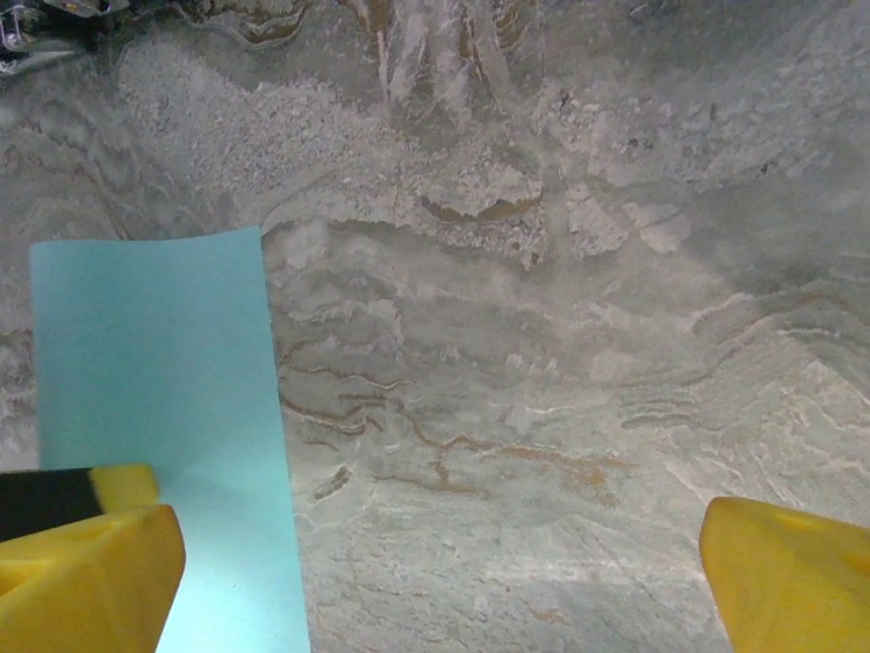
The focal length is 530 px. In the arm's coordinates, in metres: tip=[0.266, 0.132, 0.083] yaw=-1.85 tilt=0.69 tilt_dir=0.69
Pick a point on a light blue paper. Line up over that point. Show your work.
Light blue paper: at (152, 332)
Spot straight below the gripper: (578, 434)
Offset right in the image ≈ -0.203 m
Offset up in the image ≈ 0.024 m
Image right, in the arm's axes = (cos(yaw), sin(yaw)) = (cos(-1.85), sin(-1.85)) = (-0.276, -0.961)
Image up, in the arm's axes = (-sin(yaw), cos(yaw)) = (0.961, -0.276)
Move = offset right · image right + offset up · image up = -0.203 · (-0.276, -0.961) + 0.024 · (0.961, -0.276) = (0.079, 0.188) m
Target = tip + move = (0.266, 0.132) + (0.079, 0.188) = (0.345, 0.320) m
Distance to move = √(0.079² + 0.188²) = 0.204 m
Lined up before moving (within 0.02 m)? 0.204 ≥ 0.02, so no
